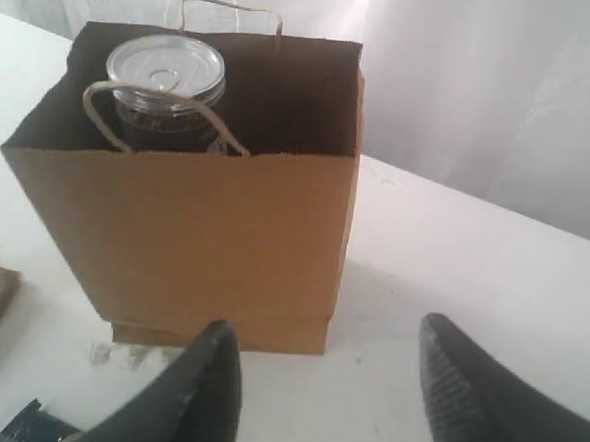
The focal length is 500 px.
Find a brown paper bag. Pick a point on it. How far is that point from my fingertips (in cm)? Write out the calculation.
Where the fingertips would meet: at (326, 363), depth ≈ 12.0 cm
Brown paper bag: at (176, 241), depth ≈ 36.1 cm
Ahead = object depth − fingertip depth = 36.1 − 12.0 = 24.1 cm
Right of the fingertips ≈ -10.4 cm
Down from the fingertips ≈ -2.0 cm
Straight-line distance = √(ahead² + right² + down²) = √(24.1² + (-10.4)² + (-2.0)²) = 26.3 cm
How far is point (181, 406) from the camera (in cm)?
8.1
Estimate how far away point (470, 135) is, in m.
0.723
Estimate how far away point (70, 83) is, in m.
0.350
